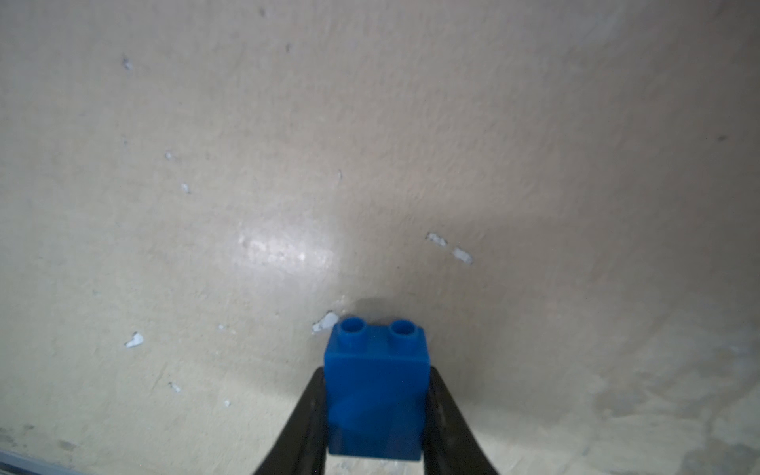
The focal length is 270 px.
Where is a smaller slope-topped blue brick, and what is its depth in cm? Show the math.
Pixel: (376, 358)
Endpoints: (326, 384), (427, 391)
Apparent size = √((427 − 326)² + (391 − 384)²) = 101 px
True size ≈ 3.1 cm
Distance = focal length × true size ÷ apparent size = 270 × 3.1 ÷ 101 = 8.3 cm
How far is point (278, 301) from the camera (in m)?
0.097
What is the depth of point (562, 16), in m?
0.068
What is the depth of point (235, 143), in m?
0.084
